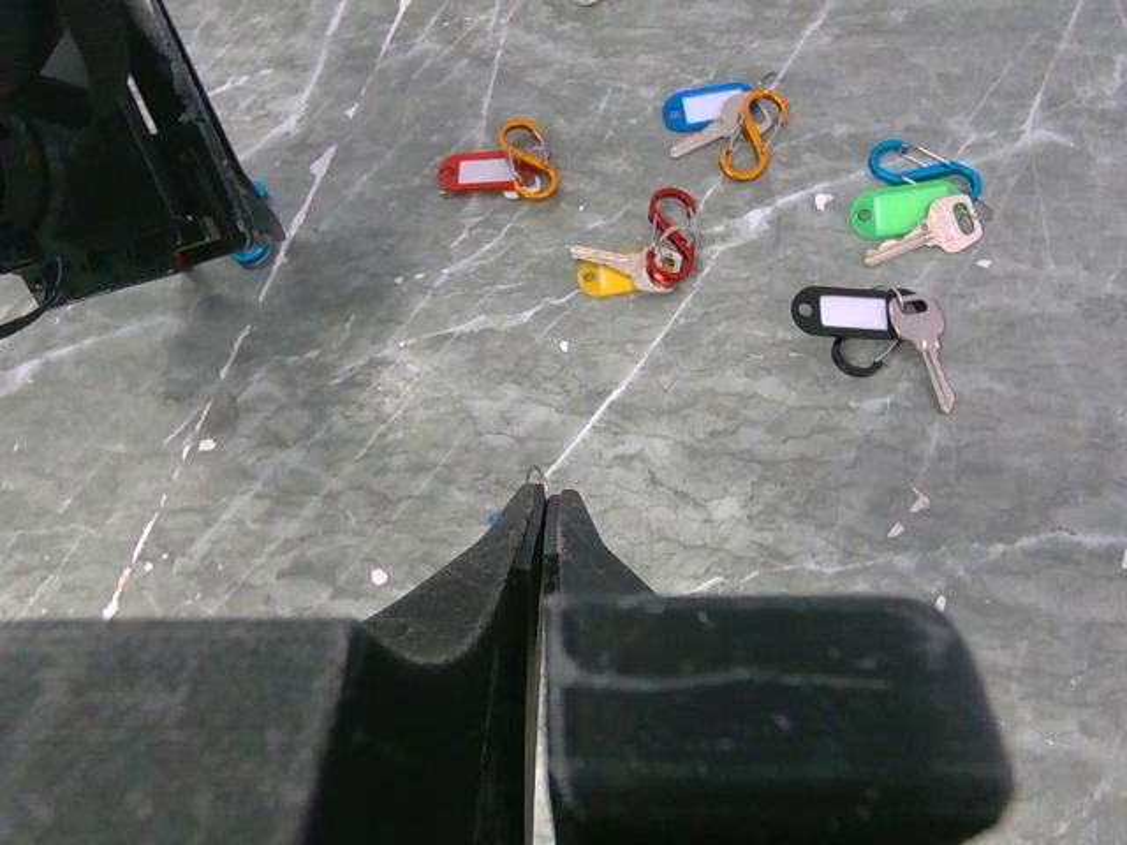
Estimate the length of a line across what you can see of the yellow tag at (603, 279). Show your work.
Actual size ≈ 2.5 cm
Edge pixels: (578, 279), (631, 279)
Apparent size = 631 - 578 = 53 px
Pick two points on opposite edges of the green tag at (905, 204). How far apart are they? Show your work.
Actual size ≈ 2.2 cm
Edge pixels: (903, 185), (909, 232)
Apparent size = √((909 - 903)² + (232 - 185)²) = 47 px
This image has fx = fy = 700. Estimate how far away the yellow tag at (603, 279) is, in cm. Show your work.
Depth = focal length × actual size / apparent size = 700 × 2.5 / 53 = 33.0 cm
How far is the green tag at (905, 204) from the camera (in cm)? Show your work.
Depth = focal length × actual size / apparent size = 700 × 2.2 / 47 = 32.8 cm
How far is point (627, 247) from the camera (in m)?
0.334
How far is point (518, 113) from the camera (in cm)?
37.0
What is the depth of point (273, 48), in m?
0.411
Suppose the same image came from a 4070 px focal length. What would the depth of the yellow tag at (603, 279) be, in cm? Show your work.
Depth = focal length × actual size / apparent size = 4070 × 2.5 / 53 = 192.0 cm
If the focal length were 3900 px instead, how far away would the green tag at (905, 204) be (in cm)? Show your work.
Depth = focal length × actual size / apparent size = 3900 × 2.2 / 47 = 182.6 cm
